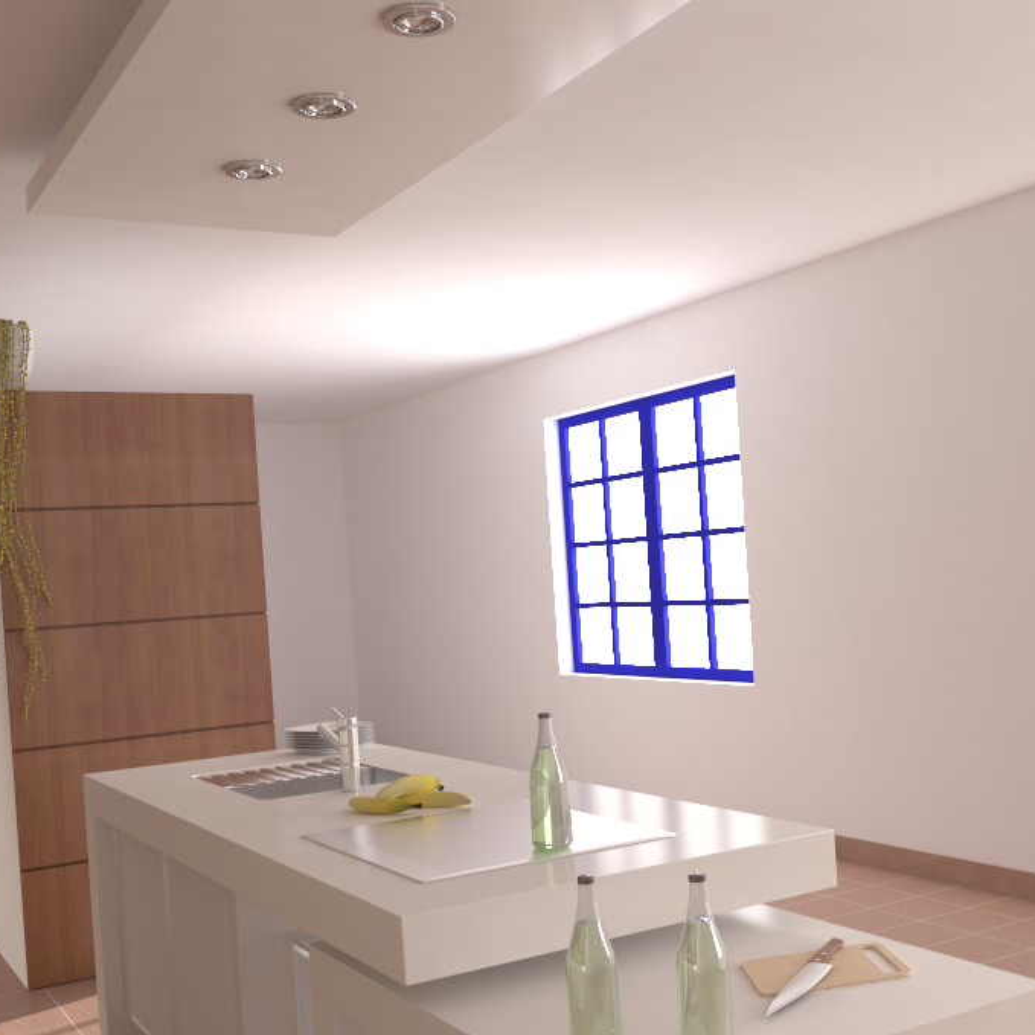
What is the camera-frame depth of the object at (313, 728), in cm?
395.6
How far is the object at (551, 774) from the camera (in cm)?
232.9
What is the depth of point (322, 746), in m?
3.947
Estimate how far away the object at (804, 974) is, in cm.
200.5
